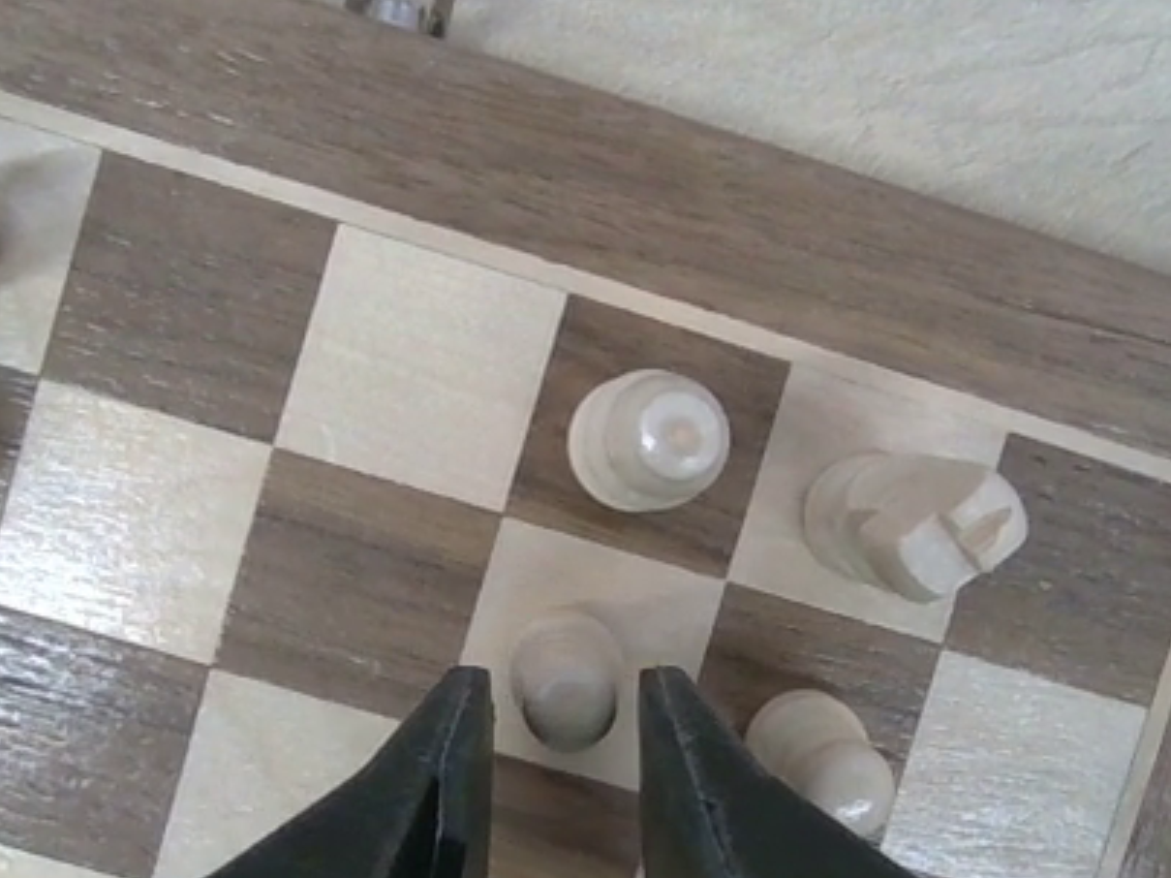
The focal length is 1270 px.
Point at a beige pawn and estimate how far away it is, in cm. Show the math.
Position in the image: (806, 739)
Edges: (765, 706), (890, 800)
Apparent size = sqrt((890 - 765)^2 + (800 - 706)^2) = 156 px
Actual size: about 2.0 cm
Depth = focal length * actual size / apparent size = 1270 * 2.0 / 156 = 16.3 cm
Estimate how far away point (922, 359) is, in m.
0.167
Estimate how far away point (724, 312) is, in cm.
16.5
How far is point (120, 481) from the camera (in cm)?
16.1
